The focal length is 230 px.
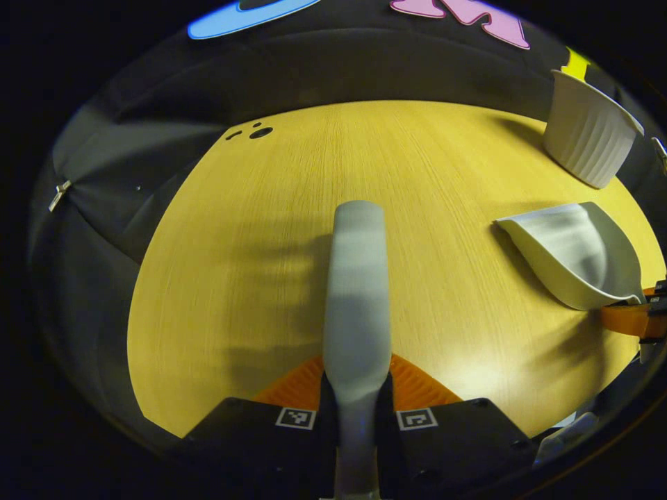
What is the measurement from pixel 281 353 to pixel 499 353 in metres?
0.175

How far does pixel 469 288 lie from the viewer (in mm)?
158

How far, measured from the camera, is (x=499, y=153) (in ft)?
0.834

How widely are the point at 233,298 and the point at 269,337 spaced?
0.188 ft

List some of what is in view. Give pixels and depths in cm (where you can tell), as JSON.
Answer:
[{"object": "wooden table", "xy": [243, 278], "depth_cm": 20.1}, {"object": "bin", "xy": [586, 132]}, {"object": "dustpan", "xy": [577, 257]}, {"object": "grey broom", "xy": [358, 291], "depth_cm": 11.7}]

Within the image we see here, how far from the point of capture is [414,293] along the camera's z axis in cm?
16.5

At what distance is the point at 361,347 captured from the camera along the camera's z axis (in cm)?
9.9

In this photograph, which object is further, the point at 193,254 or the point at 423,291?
the point at 193,254

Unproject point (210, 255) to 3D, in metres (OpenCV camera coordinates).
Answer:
(-0.140, 0.007, 0.225)

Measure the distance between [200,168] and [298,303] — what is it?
38.0 cm

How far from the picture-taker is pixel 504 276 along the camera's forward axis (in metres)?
0.156

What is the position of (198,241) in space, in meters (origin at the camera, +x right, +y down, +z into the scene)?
(-0.169, -0.013, 0.241)

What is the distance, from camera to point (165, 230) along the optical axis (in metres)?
0.269

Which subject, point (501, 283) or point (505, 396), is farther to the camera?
point (501, 283)

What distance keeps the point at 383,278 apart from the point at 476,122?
1.527 ft

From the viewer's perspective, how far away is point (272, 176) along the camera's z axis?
0.286m

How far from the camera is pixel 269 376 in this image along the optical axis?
14.5cm

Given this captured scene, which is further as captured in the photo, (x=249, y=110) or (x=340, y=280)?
(x=249, y=110)
